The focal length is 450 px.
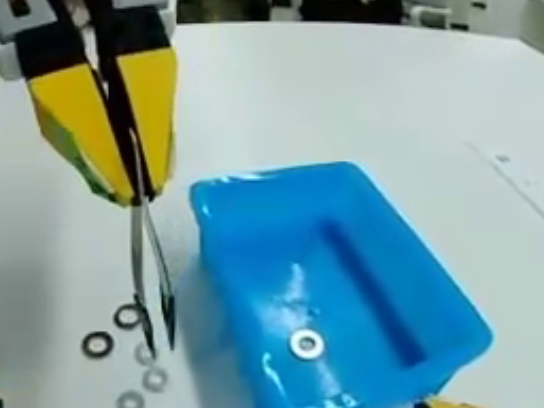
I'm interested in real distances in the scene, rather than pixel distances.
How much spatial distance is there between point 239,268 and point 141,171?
17.5 cm

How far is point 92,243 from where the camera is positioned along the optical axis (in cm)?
30.2

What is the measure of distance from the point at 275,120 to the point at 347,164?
17.6 cm

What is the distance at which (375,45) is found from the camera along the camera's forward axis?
0.741 m

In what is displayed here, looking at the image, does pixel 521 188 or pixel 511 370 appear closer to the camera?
pixel 511 370

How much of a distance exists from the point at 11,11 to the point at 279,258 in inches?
9.05

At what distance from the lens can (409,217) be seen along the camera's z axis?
1.199 ft

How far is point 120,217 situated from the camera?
32.8 cm

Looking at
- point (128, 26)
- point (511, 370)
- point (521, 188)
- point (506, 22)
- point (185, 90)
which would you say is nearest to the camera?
point (128, 26)

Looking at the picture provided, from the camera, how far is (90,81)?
12.9cm

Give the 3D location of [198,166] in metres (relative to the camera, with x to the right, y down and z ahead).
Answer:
(-0.064, -0.033, 0.390)

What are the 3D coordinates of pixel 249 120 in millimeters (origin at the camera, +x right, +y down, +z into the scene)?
(-23, -88, 467)

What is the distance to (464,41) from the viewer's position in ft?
2.876

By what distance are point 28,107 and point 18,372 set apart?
1.155 ft

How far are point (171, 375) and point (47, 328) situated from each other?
0.272 ft

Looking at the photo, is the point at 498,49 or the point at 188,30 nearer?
the point at 188,30

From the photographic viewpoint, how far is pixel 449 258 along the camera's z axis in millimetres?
331

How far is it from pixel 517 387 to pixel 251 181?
0.735ft

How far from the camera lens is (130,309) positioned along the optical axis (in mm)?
261

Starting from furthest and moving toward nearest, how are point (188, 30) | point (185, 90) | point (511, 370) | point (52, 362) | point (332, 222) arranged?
point (188, 30), point (185, 90), point (332, 222), point (511, 370), point (52, 362)

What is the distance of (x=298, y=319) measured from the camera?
10.58 inches

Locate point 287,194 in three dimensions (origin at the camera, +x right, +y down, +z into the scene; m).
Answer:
(0.011, -0.007, 0.313)

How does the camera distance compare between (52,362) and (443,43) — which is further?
(443,43)
